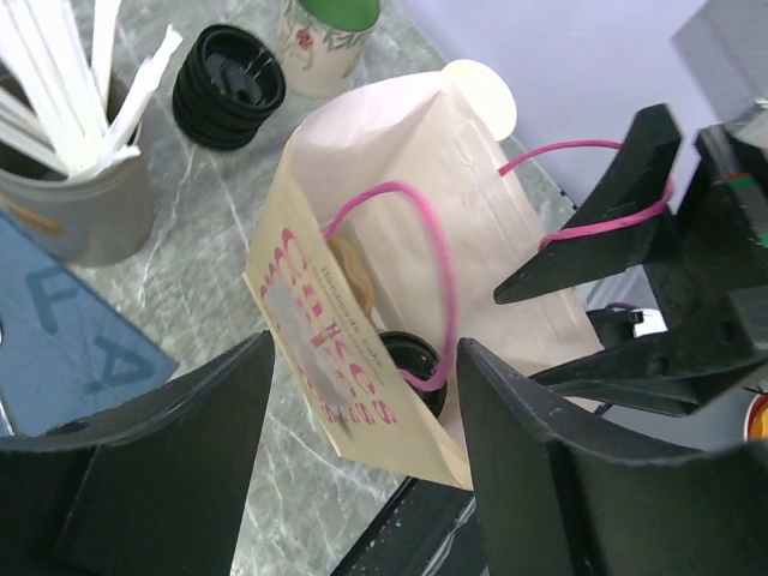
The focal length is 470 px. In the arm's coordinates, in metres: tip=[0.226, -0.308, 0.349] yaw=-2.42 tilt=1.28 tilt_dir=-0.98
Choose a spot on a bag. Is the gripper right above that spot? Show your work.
Bag: pixel (409, 129)
Spot straight below the gripper: (232, 427)
Error right in the image ≈ 0.061 m
Error up in the image ≈ 0.174 m
Image right, in the arm's axes = (cos(yaw), sin(yaw)) = (cos(-2.42), sin(-2.42)) = (-0.751, -0.661)
Image up, in the arm's axes = (-sin(yaw), cos(yaw)) = (0.661, -0.751)
Move = error right × image right + error up × image up = 0.061 × (-0.751, -0.661) + 0.174 × (0.661, -0.751) = (0.069, -0.171) m
Target = tip + move = (0.226, -0.308) + (0.069, -0.171) = (0.295, -0.479) m
Length of the move = √(0.069² + (-0.171)²) = 0.184 m
Lined up (within 0.02 m)? 0.184 ≥ 0.02, so no
